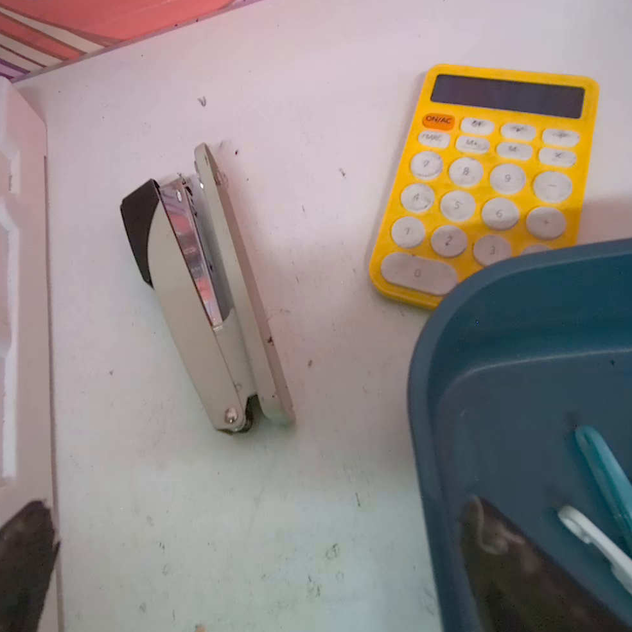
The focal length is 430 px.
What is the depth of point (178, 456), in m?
0.209
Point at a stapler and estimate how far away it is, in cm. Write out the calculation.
Position in the image: (178, 214)
Edges: (161, 309), (254, 281)
Apparent size = √((254 − 161)² + (309 − 281)²) = 97 px
Actual size ≈ 4.9 cm
Distance = focal length × actual size ÷ apparent size = 430 × 4.9 ÷ 97 = 21.7 cm
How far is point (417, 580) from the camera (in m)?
0.169
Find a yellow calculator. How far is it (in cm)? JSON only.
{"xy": [490, 180], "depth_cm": 22.0}
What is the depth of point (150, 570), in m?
0.191
